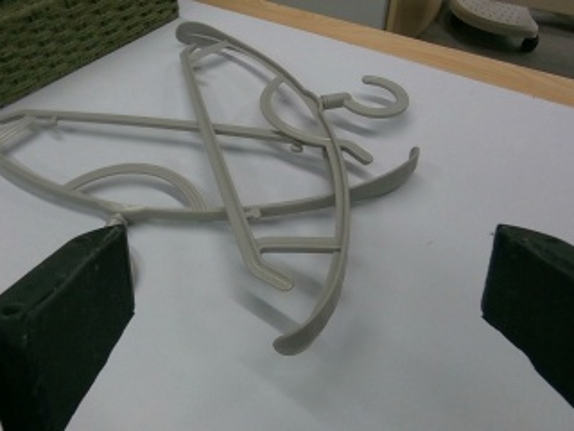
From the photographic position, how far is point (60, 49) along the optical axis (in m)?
0.407

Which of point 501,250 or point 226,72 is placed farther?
point 226,72

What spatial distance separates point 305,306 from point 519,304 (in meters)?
0.162

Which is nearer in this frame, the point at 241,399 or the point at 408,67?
the point at 241,399

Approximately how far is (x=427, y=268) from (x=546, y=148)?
17.1cm

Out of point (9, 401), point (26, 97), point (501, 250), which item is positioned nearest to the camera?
point (9, 401)

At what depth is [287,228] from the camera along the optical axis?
0.278m

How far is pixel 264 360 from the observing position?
0.710 ft

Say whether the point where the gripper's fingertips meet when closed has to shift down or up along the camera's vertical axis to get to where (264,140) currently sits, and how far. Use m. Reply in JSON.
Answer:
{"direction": "up", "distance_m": 0.072}

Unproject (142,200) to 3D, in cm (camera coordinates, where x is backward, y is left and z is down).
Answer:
(-29.8, 11.2, -1.2)

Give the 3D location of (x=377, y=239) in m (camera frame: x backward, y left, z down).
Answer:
(-0.271, -0.062, 0.017)

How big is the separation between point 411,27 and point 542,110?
55.88 inches

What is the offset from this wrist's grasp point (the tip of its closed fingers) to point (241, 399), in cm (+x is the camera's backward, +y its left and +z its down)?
(-9.0, 2.8, 9.0)

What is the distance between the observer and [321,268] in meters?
0.256

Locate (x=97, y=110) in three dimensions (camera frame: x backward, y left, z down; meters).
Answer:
(-0.380, 0.189, -0.105)

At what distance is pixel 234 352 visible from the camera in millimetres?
219

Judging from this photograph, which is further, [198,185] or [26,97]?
[26,97]

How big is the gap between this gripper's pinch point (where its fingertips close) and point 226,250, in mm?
161

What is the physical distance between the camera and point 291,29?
19.05 inches

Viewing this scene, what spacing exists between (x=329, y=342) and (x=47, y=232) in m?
0.216

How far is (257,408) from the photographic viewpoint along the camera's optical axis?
7.85 inches

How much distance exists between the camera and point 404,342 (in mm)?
223

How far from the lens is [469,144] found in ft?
1.096

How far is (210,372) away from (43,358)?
0.542 ft

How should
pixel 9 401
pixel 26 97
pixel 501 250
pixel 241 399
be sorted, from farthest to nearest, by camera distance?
pixel 26 97 > pixel 241 399 > pixel 501 250 > pixel 9 401

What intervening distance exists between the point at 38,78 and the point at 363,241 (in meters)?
0.377

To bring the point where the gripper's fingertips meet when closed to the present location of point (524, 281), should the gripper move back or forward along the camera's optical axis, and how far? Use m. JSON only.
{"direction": "back", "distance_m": 0.029}
